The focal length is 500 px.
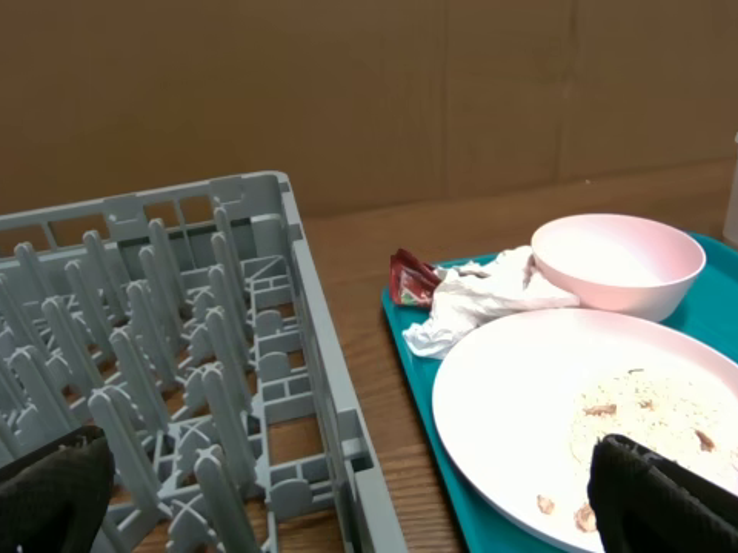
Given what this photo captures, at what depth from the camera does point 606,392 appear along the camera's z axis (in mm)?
312

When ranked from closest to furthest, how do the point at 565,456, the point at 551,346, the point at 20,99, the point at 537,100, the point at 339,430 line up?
1. the point at 339,430
2. the point at 565,456
3. the point at 551,346
4. the point at 20,99
5. the point at 537,100

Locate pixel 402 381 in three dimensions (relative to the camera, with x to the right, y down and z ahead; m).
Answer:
(0.023, 0.074, 0.354)

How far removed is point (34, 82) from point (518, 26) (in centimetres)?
50.7

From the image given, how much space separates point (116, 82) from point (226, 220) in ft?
0.701

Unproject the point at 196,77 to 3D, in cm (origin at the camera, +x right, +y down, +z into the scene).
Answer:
(-18.1, -20.8, 51.5)

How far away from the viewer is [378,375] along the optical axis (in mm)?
360

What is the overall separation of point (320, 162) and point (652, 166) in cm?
42.7

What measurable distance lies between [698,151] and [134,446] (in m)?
0.719

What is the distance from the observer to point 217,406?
241 millimetres

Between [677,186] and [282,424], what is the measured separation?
54.6cm

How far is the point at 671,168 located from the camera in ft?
2.134

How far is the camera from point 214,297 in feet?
1.273

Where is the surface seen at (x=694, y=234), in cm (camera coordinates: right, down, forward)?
(30.6, -4.0, 47.7)

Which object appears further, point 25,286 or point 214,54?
point 214,54

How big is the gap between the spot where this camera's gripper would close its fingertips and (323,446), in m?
0.215

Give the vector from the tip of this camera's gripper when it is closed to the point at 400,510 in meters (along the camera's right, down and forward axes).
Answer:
(0.021, 0.092, 0.173)

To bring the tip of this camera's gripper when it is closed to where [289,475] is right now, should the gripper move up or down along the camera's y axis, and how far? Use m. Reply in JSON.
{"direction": "down", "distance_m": 0.076}

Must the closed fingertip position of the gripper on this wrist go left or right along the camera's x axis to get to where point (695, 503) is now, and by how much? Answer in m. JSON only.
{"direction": "right", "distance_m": 0.049}

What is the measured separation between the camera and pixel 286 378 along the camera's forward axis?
1.112 ft

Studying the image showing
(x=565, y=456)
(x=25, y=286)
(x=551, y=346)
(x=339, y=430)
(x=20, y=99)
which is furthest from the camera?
(x=20, y=99)

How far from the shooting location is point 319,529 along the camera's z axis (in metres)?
0.254

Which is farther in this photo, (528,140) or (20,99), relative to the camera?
(528,140)

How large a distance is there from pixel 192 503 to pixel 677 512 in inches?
8.86

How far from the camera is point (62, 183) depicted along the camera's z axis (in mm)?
550

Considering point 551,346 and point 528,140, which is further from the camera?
point 528,140

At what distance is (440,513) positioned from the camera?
26.4 cm
